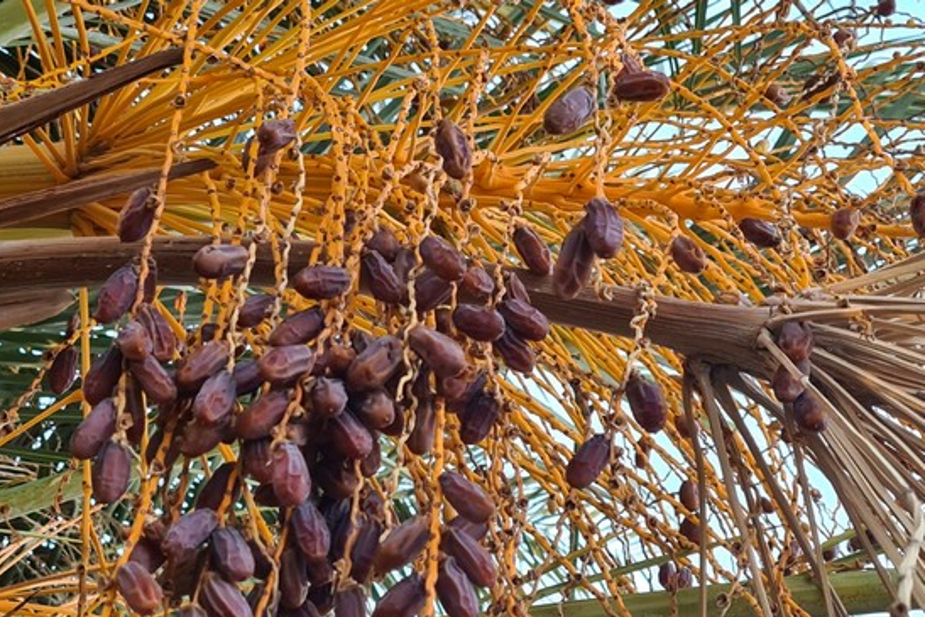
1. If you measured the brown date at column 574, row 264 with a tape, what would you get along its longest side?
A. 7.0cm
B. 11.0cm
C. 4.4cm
C.
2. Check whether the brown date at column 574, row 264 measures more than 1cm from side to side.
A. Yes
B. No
A.
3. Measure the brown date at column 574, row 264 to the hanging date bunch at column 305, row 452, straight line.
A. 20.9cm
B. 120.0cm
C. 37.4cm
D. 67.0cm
A.
